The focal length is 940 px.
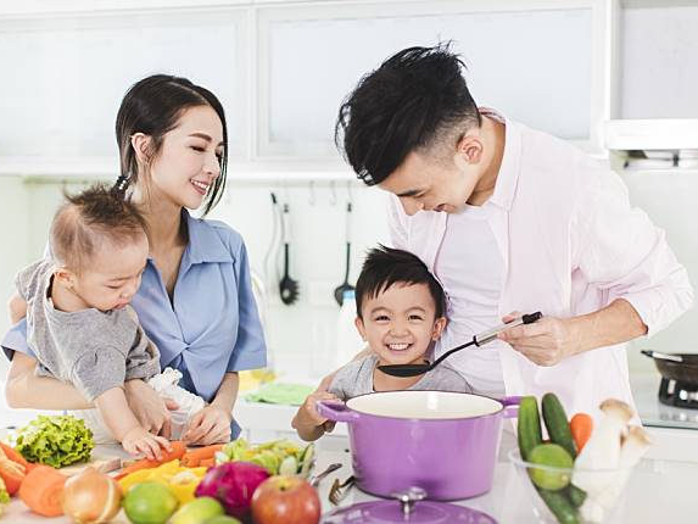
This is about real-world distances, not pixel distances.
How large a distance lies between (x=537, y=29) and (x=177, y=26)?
3.59ft

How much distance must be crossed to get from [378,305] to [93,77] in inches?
64.6

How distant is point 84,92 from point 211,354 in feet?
4.95

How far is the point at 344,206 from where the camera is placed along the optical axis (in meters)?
3.23

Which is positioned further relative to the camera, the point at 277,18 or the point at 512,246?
the point at 277,18

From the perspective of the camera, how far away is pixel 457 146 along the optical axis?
4.79ft

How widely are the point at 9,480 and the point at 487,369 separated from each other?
84 cm

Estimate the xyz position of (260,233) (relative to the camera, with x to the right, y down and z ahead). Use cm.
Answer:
(-31, -10, 329)

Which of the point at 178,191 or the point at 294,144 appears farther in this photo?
the point at 294,144

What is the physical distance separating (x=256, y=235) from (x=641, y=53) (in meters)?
1.41

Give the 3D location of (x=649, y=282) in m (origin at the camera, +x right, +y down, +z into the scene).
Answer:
(0.50, 0.03, 1.55)

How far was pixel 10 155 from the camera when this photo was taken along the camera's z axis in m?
3.05

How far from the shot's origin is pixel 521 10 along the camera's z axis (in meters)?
2.66

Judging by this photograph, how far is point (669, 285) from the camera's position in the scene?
1.56 m

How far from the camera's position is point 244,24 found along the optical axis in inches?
112

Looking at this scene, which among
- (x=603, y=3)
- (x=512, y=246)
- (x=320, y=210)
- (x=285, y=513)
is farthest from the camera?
(x=320, y=210)

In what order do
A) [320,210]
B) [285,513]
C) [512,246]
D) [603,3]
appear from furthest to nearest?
1. [320,210]
2. [603,3]
3. [512,246]
4. [285,513]

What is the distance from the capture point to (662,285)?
5.12 feet

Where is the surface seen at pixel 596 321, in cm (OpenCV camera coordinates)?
(40, 10, 153)

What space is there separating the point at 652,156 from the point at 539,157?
1423 mm

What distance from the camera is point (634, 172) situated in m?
2.96

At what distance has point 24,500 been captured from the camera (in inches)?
46.6

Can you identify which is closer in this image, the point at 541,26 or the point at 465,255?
the point at 465,255
